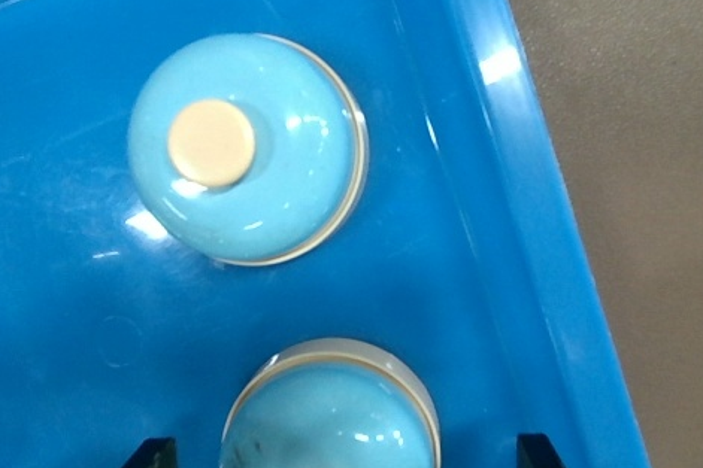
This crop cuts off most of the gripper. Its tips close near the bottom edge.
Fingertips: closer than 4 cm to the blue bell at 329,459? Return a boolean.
True
